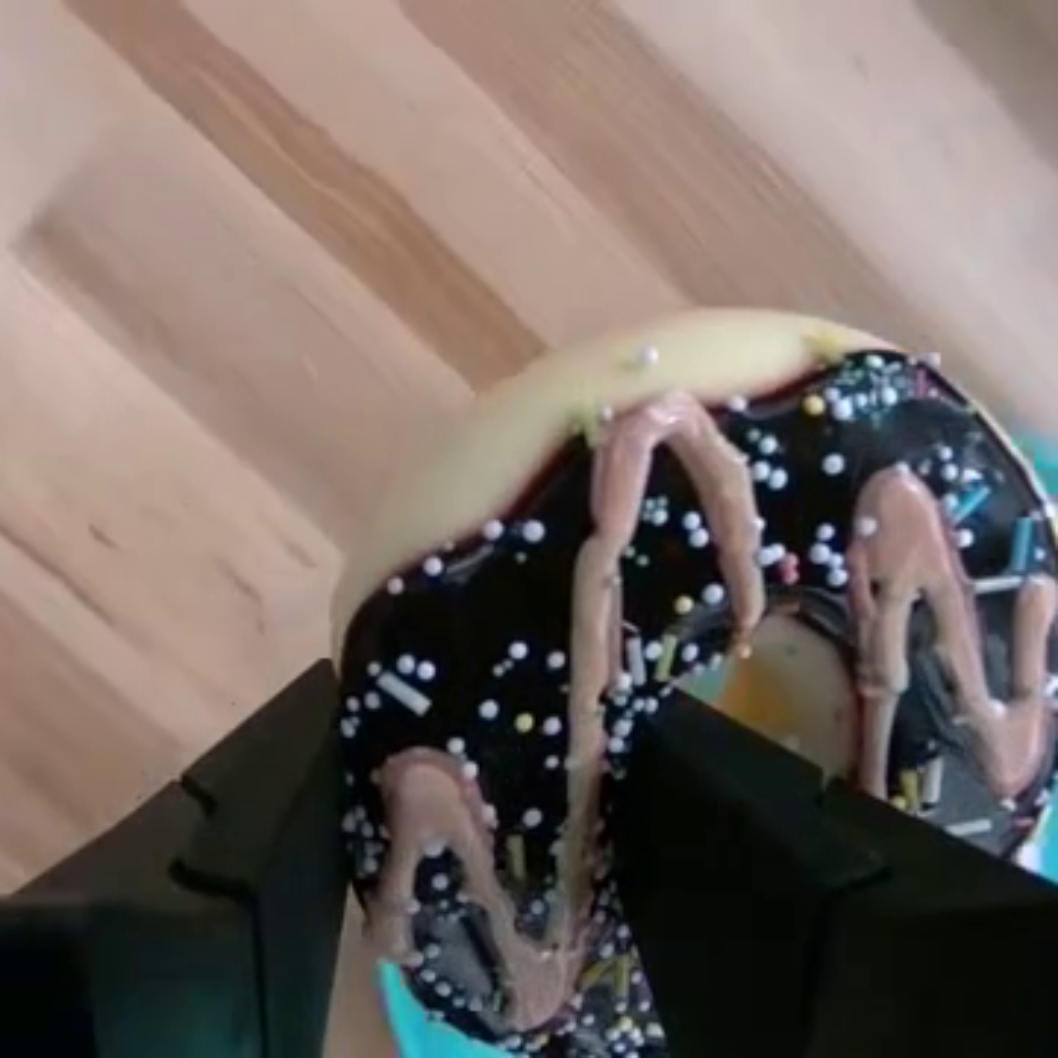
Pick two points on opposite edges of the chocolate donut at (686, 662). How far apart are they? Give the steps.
True size ~ 7.4 cm
Edges: (347, 851), (1031, 466)
Apparent size = sqrt((1031 - 347)**2 + (851 - 466)**2) = 785 px
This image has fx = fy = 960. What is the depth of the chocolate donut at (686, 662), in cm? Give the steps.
Distance = focal length * true size / apparent size = 960 * 7.4 / 785 = 9.0 cm
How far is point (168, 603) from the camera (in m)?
0.21
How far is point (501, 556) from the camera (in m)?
0.08
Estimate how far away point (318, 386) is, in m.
0.20
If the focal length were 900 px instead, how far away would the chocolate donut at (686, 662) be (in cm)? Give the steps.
Distance = focal length * true size / apparent size = 900 * 7.4 / 785 = 8.5 cm
